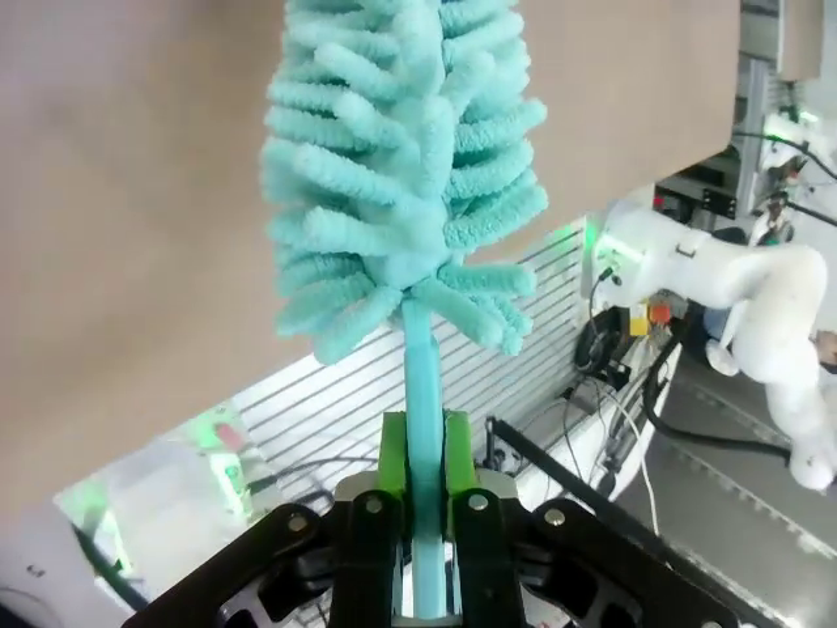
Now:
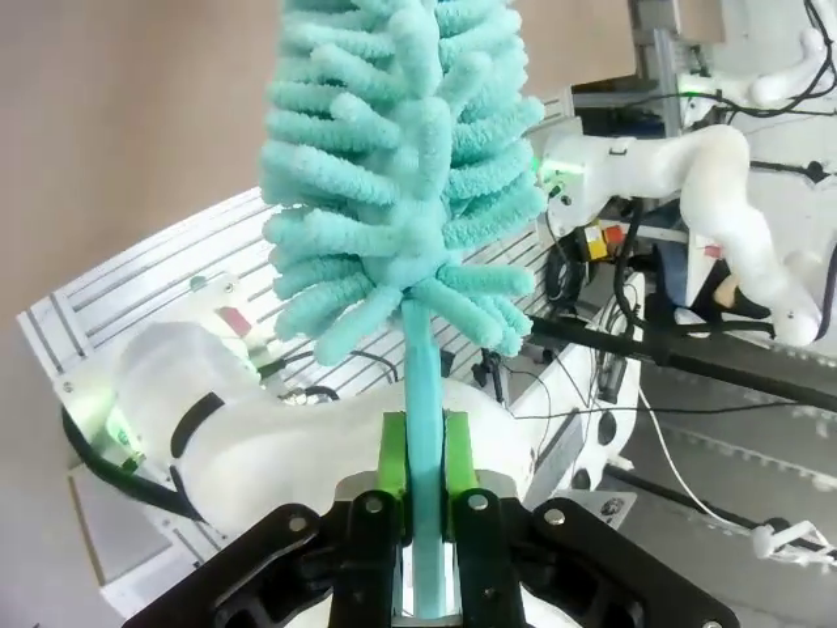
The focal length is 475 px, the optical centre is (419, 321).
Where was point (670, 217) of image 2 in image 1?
hidden
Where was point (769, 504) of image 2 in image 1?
[752, 550]
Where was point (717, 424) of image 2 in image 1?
[723, 454]
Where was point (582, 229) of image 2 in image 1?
[627, 308]
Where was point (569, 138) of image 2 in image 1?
[636, 211]
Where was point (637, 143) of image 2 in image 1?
[709, 243]
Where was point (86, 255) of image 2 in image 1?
[58, 472]
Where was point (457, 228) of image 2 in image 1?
moved
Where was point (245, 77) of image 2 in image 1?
[215, 272]
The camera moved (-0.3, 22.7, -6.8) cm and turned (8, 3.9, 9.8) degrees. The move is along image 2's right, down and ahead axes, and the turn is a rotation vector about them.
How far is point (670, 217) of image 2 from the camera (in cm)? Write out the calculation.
Same point in image 1: hidden, so can't triangulate
Depth: about 196.2 cm
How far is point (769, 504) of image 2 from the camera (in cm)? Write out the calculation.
Same point in image 1: (752, 550)
Lens distortion: too large to triangulate
Depth: about 215.5 cm
